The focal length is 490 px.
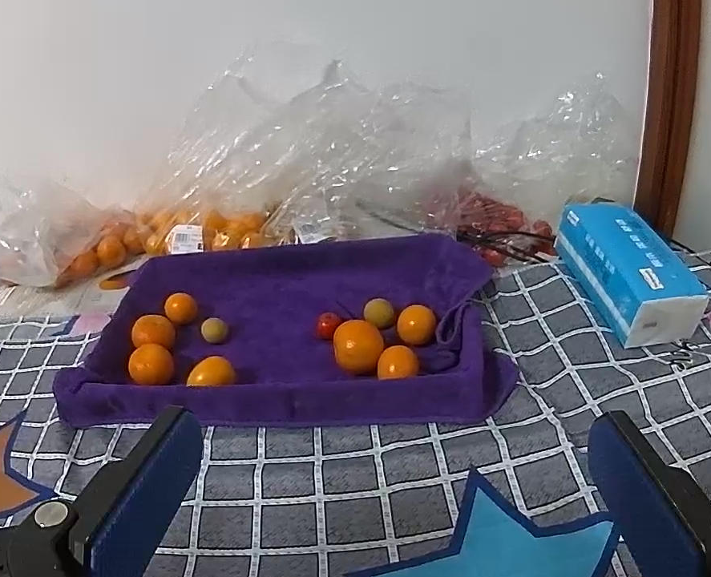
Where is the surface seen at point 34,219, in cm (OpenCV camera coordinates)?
(-36.4, -7.4, 47.0)

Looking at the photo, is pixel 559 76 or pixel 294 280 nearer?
pixel 294 280

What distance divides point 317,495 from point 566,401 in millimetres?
195

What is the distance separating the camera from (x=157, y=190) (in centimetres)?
57.5

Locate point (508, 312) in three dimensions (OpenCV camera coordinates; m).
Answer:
(0.140, 0.022, 0.439)

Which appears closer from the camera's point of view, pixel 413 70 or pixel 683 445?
pixel 683 445

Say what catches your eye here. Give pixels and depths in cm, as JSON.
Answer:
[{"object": "purple towel-lined tray", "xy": [273, 400], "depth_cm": 35.0}, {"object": "yellow-green fruit", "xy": [213, 329], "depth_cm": 43.6}, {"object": "small red tomato", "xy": [328, 325], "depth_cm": 42.7}, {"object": "blue tissue pack", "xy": [631, 280], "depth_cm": 36.2}]

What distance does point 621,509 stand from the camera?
8.5cm

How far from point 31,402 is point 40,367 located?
0.163 feet

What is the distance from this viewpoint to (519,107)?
596mm

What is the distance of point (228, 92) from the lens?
19.42 inches

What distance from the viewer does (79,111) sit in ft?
1.882

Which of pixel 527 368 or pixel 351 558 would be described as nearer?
pixel 351 558

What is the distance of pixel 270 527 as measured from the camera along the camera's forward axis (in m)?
0.289

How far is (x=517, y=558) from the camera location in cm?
24.8

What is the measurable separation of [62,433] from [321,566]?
9.85 inches

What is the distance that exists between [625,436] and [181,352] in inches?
16.06

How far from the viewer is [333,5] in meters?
0.523
